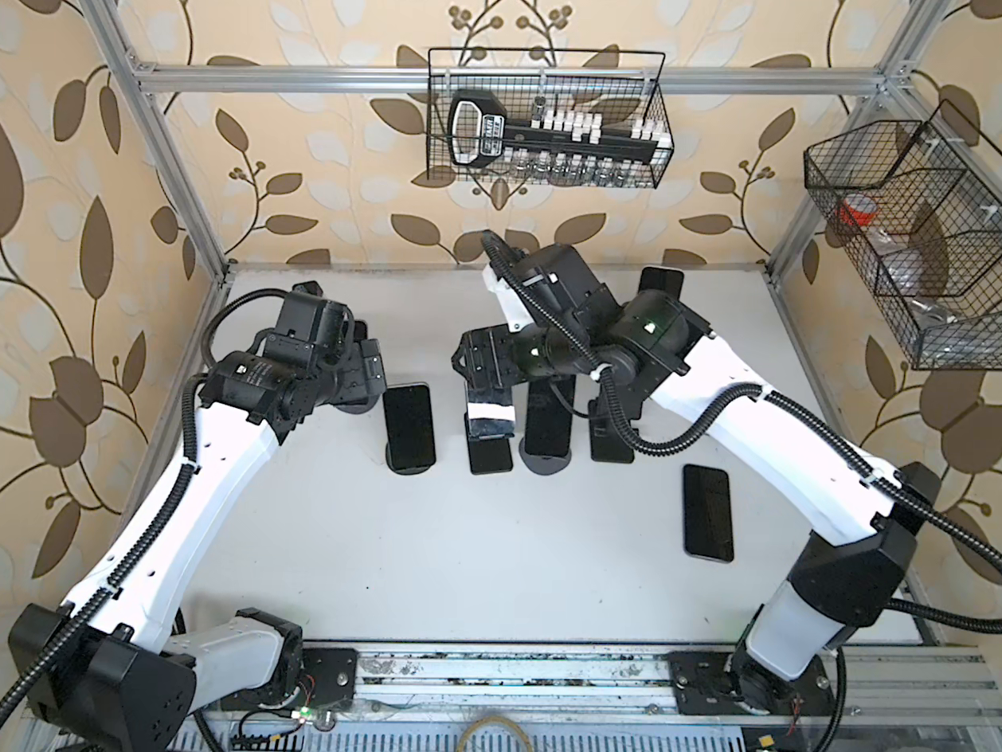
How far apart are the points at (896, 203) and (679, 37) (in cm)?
41.3
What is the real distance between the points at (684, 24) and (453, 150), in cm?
39.4
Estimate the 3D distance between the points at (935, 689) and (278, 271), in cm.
125.0
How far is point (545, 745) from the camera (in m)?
0.714
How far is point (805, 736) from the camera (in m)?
0.722
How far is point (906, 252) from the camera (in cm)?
70.9
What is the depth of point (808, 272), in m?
1.187
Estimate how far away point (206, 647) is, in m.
0.532
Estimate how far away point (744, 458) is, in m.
0.474
